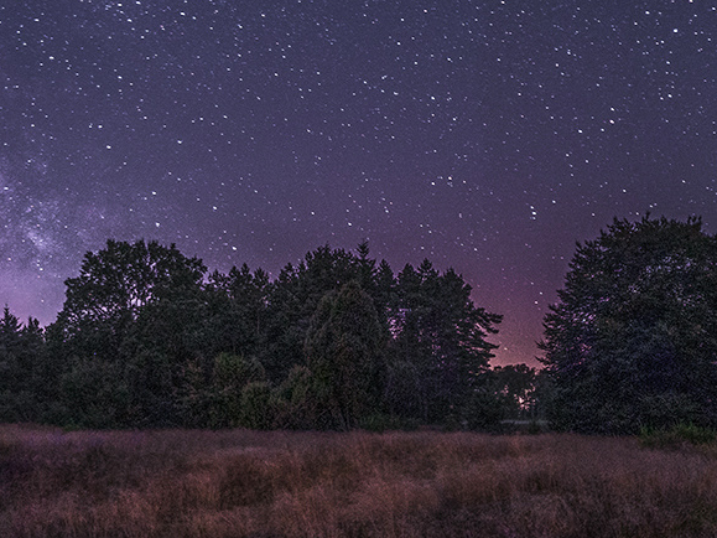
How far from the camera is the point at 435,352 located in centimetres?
6281

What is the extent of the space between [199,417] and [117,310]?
43.5 ft

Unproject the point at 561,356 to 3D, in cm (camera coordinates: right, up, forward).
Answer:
(963, -411, 4075)

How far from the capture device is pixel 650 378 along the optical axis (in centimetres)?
3743

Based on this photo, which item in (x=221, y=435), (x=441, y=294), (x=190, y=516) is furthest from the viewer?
(x=441, y=294)

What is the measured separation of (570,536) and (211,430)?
2514 centimetres

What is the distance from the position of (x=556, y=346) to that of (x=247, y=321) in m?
22.6

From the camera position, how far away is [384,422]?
3874 cm

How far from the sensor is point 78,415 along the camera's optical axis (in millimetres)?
56128

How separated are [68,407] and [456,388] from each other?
21623 mm

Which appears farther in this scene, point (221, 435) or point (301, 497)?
point (221, 435)

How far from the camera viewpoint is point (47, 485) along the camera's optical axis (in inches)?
701

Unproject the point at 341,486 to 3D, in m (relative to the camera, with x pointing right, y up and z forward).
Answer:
(-0.02, -2.97, 13.01)

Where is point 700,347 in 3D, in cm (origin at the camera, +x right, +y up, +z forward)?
(1551, -367, 3785)

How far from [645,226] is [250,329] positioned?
2633 cm

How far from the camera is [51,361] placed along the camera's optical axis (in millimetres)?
63191

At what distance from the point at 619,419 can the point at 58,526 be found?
2937 centimetres

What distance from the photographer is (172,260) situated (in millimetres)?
61801

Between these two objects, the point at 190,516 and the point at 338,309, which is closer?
the point at 190,516

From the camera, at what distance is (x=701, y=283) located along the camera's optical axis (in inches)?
1543

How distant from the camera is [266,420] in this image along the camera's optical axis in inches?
1533

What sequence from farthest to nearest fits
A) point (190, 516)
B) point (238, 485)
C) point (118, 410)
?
point (118, 410) → point (238, 485) → point (190, 516)

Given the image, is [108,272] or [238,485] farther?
[108,272]
